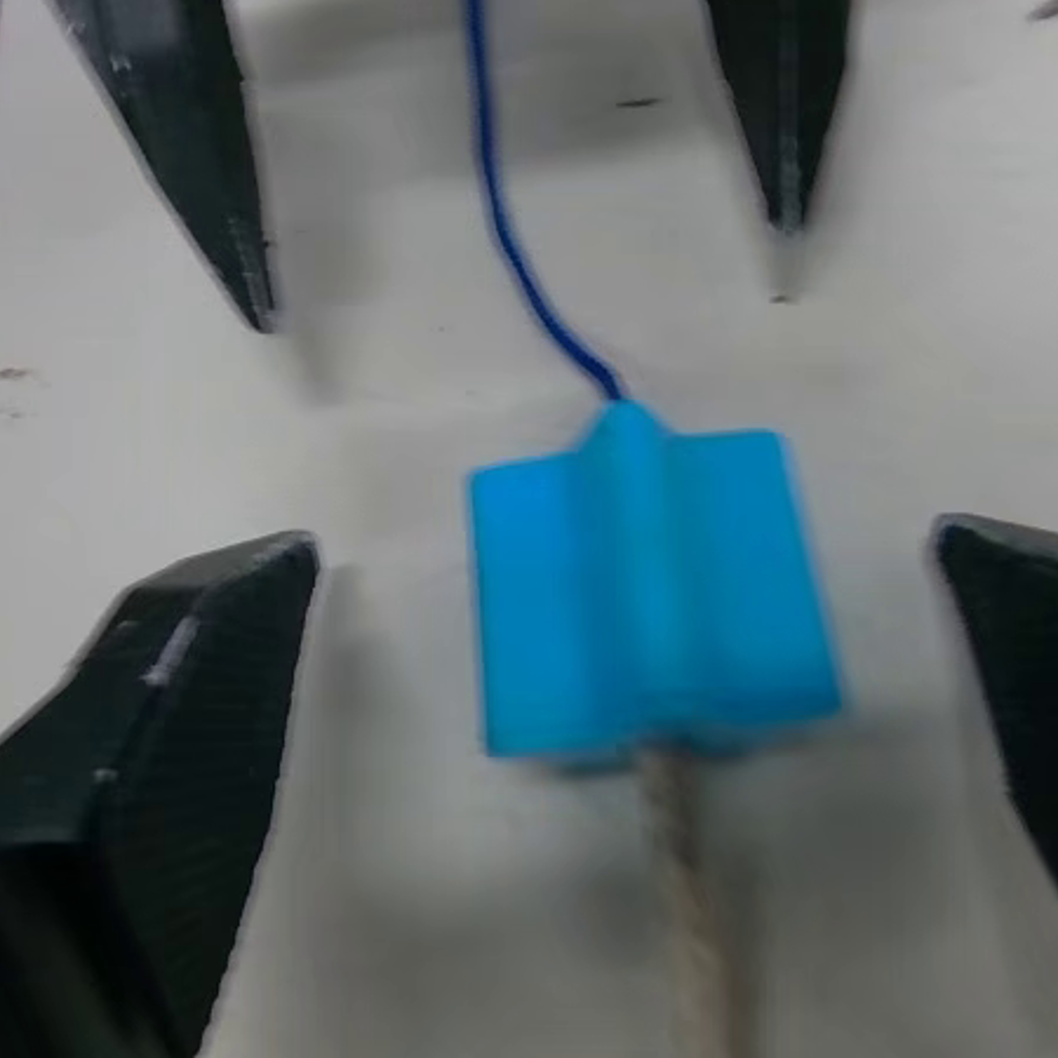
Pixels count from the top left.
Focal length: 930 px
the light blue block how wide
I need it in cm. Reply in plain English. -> Just about 3.2 centimeters.
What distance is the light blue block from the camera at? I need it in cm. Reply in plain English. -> About 8.2 centimeters from the camera.
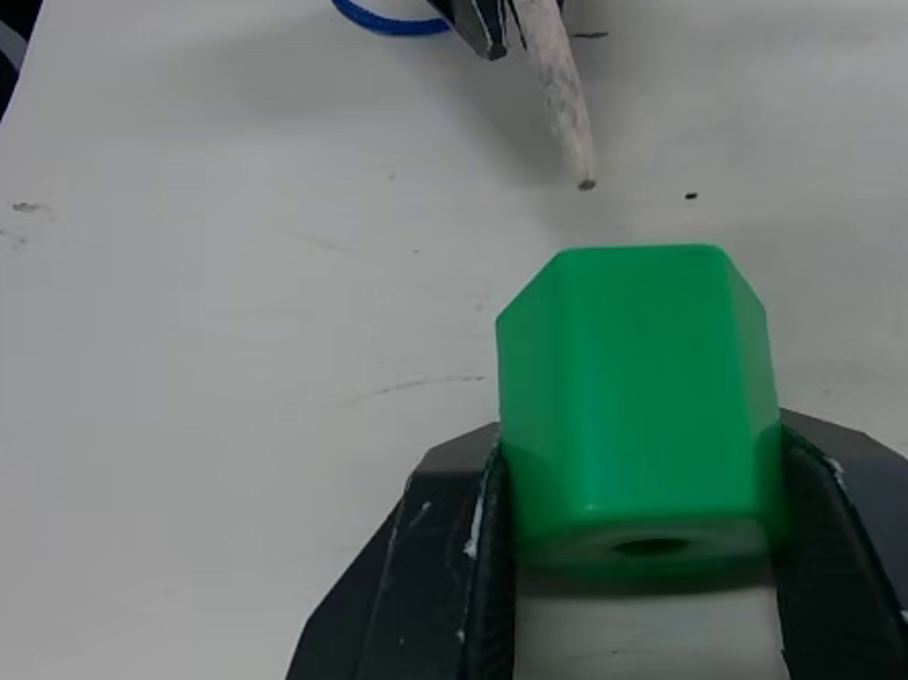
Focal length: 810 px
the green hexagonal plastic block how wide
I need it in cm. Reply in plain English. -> Just about 3.0 centimeters.
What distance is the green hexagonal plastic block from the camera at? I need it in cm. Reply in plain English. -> About 7.7 centimeters from the camera.
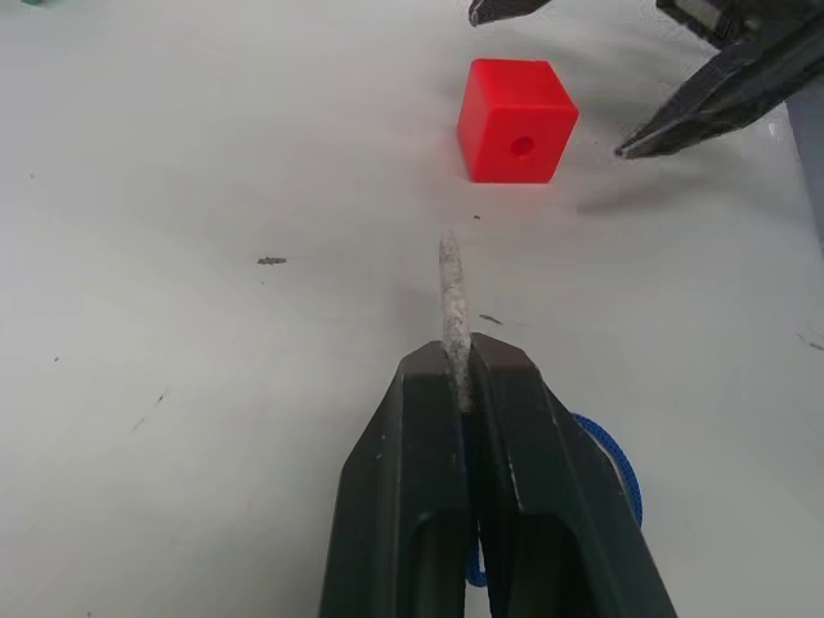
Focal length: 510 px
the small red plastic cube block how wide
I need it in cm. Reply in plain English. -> Just about 4.2 centimeters.
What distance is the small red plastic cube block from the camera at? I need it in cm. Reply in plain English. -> About 16.1 centimeters from the camera.
